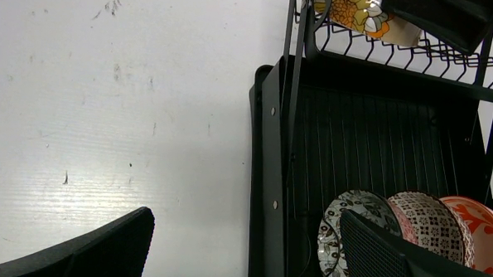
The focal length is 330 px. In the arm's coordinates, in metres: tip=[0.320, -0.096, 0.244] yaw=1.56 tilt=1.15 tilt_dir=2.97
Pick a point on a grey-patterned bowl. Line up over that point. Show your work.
Grey-patterned bowl: pixel (367, 203)
Where the gripper would land: (182, 237)
Offset right in the picture ≈ 0.178 m
Offset up in the picture ≈ 0.037 m
Picture right, in the arm's axes = (cos(yaw), sin(yaw)) = (cos(1.56), sin(1.56)) = (0.011, 1.000)
Picture up, in the arm's axes = (-sin(yaw), cos(yaw)) = (-1.000, 0.011)
Move = offset right · picture right + offset up · picture up = 0.178 · (0.011, 1.000) + 0.037 · (-1.000, 0.011) = (-0.035, 0.178) m
Goal = tip + move = (0.320, -0.096) + (-0.035, 0.178) = (0.285, 0.082) m
Distance to move = √((-0.035)² + 0.178²) = 0.181 m
Lined up before the move (within 0.02 m)? 0.181 ≥ 0.02, so no
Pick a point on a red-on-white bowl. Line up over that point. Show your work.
Red-on-white bowl: pixel (492, 238)
Where the gripper would land: (182, 237)
Offset right in the picture ≈ 0.333 m
Offset up in the picture ≈ 0.004 m
Picture right, in the arm's axes = (cos(yaw), sin(yaw)) = (cos(1.56), sin(1.56)) = (0.011, 1.000)
Picture up, in the arm's axes = (-sin(yaw), cos(yaw)) = (-1.000, 0.011)
Move = offset right · picture right + offset up · picture up = 0.333 · (0.011, 1.000) + 0.004 · (-1.000, 0.011) = (0.000, 0.333) m
Goal = tip + move = (0.320, -0.096) + (0.000, 0.333) = (0.320, 0.237) m
Distance to move = √(0.000² + 0.333²) = 0.333 m
Lined up before the move (within 0.02 m)? 0.333 ≥ 0.02, so no
